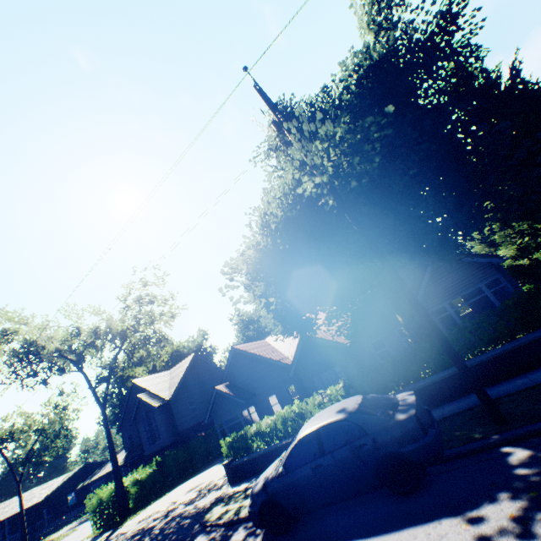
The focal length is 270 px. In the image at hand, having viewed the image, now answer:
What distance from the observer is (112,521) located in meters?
18.2

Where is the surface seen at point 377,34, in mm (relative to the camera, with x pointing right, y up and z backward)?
(3558, 7861, -9000)

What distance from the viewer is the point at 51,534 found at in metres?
34.8

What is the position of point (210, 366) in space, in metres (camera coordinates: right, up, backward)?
(-8.09, -12.84, -36.19)

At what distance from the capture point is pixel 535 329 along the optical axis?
25.4 ft

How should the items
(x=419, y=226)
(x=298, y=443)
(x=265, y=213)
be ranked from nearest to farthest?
(x=298, y=443) → (x=419, y=226) → (x=265, y=213)

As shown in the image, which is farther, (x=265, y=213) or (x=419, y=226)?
(x=265, y=213)

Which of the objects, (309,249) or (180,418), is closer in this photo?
(309,249)

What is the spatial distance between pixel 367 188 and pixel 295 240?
2824 mm

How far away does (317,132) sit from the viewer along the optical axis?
10758mm

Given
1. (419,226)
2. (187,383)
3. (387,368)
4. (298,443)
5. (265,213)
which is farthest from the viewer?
(187,383)

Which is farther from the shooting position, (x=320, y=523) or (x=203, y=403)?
(x=203, y=403)

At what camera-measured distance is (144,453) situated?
93.7ft

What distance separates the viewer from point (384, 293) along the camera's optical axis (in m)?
12.3

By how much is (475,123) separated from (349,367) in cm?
1503

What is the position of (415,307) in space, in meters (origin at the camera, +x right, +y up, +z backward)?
(3.45, -0.87, -6.43)

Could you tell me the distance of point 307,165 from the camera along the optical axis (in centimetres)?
1199

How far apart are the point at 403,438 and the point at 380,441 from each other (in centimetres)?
43

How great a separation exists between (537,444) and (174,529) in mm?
11903

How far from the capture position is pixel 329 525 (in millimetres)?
5379

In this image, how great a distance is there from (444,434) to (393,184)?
700 centimetres

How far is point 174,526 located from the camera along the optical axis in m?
10.5

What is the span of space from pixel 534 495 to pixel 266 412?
21671 millimetres
